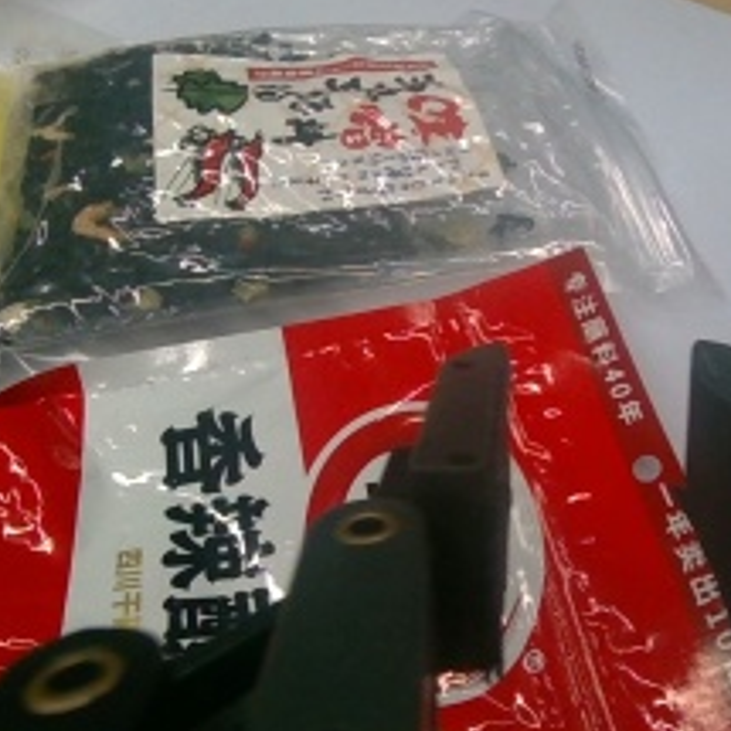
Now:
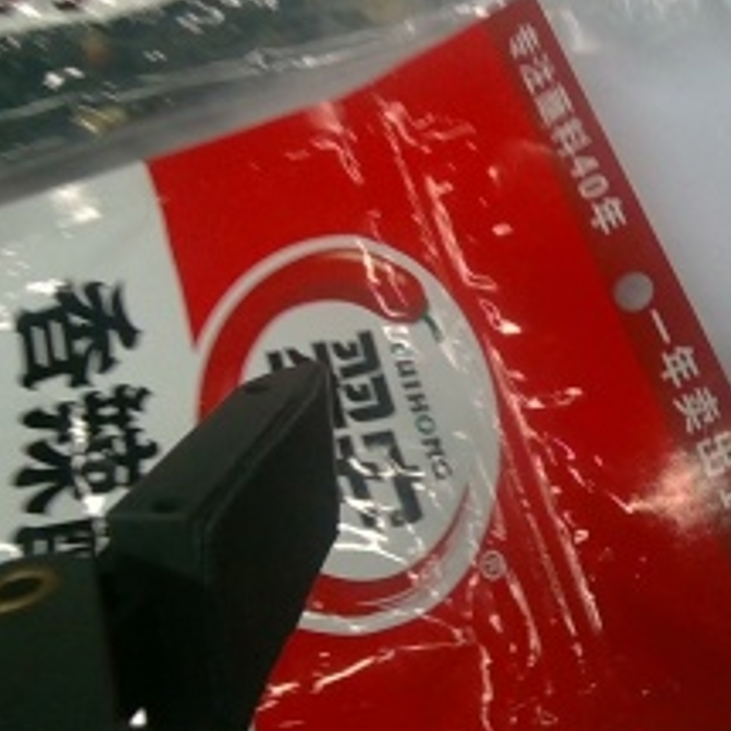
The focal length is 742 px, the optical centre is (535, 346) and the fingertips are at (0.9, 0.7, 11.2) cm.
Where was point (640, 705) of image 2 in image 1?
out of view
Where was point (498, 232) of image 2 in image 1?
[548, 415]
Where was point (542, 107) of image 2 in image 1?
[586, 329]
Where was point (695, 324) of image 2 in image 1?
[690, 495]
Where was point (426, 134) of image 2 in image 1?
[497, 336]
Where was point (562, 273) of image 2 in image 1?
[594, 450]
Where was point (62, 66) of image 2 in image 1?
[227, 249]
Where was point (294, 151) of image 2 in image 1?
[394, 335]
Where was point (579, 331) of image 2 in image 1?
[605, 493]
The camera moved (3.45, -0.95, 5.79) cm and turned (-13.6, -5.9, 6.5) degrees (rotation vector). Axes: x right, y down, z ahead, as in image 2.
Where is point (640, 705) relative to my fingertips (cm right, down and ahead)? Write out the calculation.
In image 1: out of view, so can't triangulate
Depth by eye ≈ 13.1 cm
Right of the camera = (x - centre x) · depth / focal length = (640 - 535) · 13.1 / 742 = 1.9 cm
Down from the camera = (y - centre y) · depth / focal length = (705 - 346) · 13.1 / 742 = 6.3 cm
From the fingertips = (right, down, depth) - fingertips = (1.9, 6.3, 13.1) - (0.9, 0.7, 11.2) = (1.0, 5.6, 1.9) cm
Would the fingertips close on that exact spot? no
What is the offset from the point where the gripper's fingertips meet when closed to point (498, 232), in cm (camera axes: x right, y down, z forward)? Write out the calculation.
In image 1: (548, 415)
Lens distortion: small
Corrected for the turn = (548, 415) rotated by (13.6, 5.9, -6.5) degrees = (623, 232)
Parallax in x = 623 - 498 = 125 px
Pixels from centre = 623 - 535 = 88 px
Depth = (focal length · move right - pixels from centre · move ahead) / parallax = (742 · 3.45 - 88 · 5.79) / 125 = (2559.9 - 509.52) / 125 = 2050.38 / 125 = 16.4 cm
Right of the camera = (x - centre x) · depth / focal length = (498 - 535) · 16.4 / 742 = -0.8 cm
Down from the camera = (y - centre y) · depth / focal length = (232 - 346) · 16.4 / 742 = -2.5 cm
From the fingertips = (right, down, depth) - fingertips = (-0.8, -2.5, 16.4) - (0.9, 0.7, 11.2) = (-1.7, -3.2, 5.2) cm
Would the fingertips close on that exact spot? no
